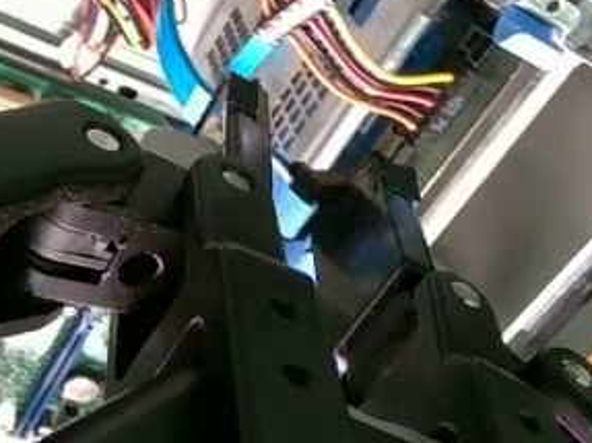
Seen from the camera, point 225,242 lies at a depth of 102 millimeters.
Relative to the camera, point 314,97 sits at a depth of 246 millimeters.
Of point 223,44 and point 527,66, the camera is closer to point 527,66.
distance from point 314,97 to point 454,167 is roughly 47 millimeters
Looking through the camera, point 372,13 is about 231 millimeters away.
